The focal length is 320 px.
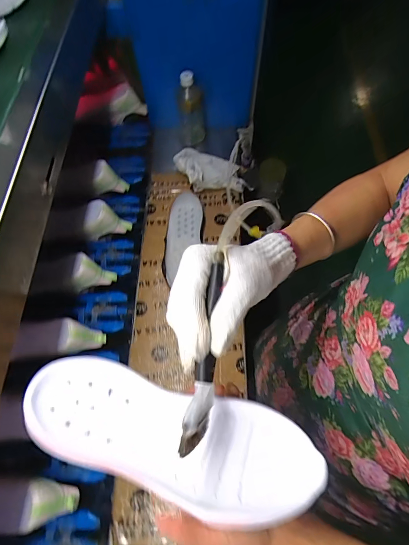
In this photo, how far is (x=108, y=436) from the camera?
278 mm

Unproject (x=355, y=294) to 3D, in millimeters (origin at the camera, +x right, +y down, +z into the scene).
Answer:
(141, 20, 298)

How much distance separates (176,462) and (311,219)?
271mm

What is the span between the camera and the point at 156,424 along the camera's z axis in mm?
281

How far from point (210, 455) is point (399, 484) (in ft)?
0.70

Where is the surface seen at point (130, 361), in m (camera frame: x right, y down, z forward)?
(-0.148, 0.178, 0.638)

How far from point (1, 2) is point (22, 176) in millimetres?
380

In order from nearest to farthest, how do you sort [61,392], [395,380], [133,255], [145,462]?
[395,380] → [145,462] → [61,392] → [133,255]

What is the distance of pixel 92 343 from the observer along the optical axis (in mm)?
647

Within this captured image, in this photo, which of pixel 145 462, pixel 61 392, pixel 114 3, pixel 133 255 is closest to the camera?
pixel 145 462

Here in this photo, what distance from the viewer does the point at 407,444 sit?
0.23 meters

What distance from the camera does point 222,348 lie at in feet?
0.82

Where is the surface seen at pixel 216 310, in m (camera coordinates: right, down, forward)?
(0.010, 0.031, 0.263)

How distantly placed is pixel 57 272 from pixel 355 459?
0.63 metres

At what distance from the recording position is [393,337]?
0.755 ft

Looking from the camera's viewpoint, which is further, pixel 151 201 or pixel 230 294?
pixel 151 201

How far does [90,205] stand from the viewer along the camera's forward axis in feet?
2.43

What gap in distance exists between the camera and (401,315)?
0.22m

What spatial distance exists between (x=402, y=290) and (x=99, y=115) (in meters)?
0.92

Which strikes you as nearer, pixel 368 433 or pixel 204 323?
pixel 204 323

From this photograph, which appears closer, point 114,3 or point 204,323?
point 204,323

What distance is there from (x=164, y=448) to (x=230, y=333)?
0.379 feet

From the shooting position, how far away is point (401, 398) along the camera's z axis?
22.2 centimetres
